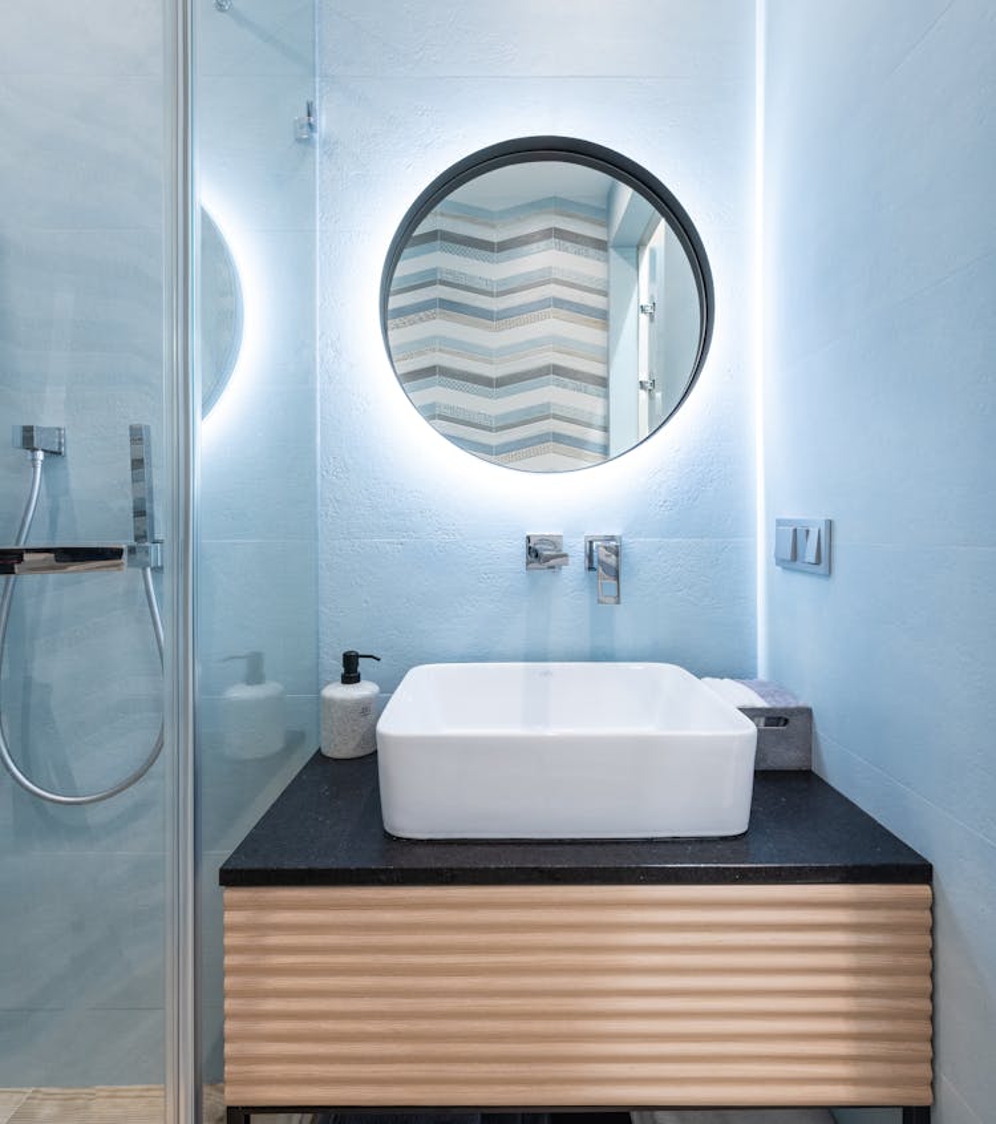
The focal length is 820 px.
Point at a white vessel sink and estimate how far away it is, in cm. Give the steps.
Position in the image: (563, 753)
Edges: (377, 748), (752, 756)
Size in pixels = sqrt((752 - 377)**2 + (756 - 748)**2) = 375 px
True size ~ 44.3 cm
Distance = focal length * true size / size in pixels = 820 * 44.3 / 375 = 96.9 cm
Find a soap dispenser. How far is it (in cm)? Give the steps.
Position in the image: (349, 711)
Edges: (345, 756), (355, 651)
Size in pixels = sqrt((355 - 345)**2 + (756 - 651)**2) = 105 px
True size ~ 16.5 cm
Distance = focal length * true size / size in pixels = 820 * 16.5 / 105 = 128.9 cm
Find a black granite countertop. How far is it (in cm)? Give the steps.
Position in the image: (363, 849)
Edges: (241, 844), (926, 865)
Size in pixels = sqrt((926 - 241)**2 + (865 - 844)**2) = 685 px
True size ~ 80.7 cm
Distance = focal length * true size / size in pixels = 820 * 80.7 / 685 = 96.6 cm
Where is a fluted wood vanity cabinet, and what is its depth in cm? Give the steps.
Position in the image: (573, 981)
Edges: (227, 970), (928, 986)
Size in pixels = sqrt((928 - 227)**2 + (986 - 970)**2) = 701 px
True size ~ 79.7 cm
Distance = focal length * true size / size in pixels = 820 * 79.7 / 701 = 93.2 cm
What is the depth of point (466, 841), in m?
0.98
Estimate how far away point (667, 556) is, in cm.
140.8
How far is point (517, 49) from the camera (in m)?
1.39
